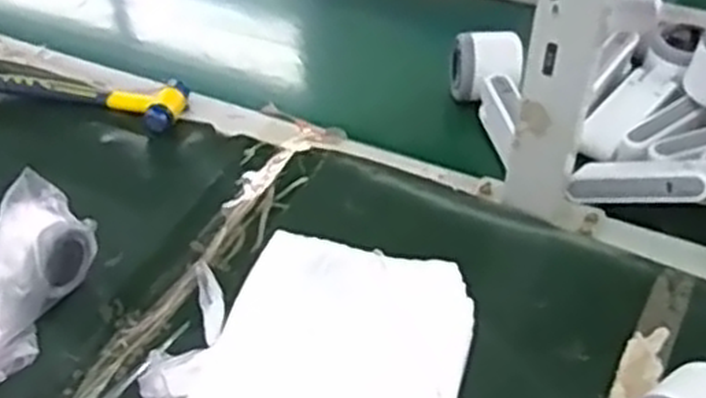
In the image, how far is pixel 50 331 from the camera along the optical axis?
58.2cm

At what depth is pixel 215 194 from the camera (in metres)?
0.70

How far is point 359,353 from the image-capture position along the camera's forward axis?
1.814ft

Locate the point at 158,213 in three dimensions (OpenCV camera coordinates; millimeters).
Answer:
(-161, 13, 688)

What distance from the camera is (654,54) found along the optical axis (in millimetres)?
797

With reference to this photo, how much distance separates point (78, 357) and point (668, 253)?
0.44 metres

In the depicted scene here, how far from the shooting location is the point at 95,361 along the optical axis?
1.857 feet

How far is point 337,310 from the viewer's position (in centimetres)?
56.9

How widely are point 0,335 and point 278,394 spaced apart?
0.641 ft

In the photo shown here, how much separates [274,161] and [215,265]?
129 millimetres

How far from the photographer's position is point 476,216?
2.176 feet

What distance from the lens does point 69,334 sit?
58.4 cm

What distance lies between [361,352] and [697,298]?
0.24m

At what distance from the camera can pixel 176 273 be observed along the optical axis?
62.7cm

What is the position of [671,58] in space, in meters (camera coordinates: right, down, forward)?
(0.269, -0.116, 0.782)

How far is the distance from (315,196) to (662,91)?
0.31 meters

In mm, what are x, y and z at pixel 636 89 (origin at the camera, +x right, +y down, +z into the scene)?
(237, -88, 766)
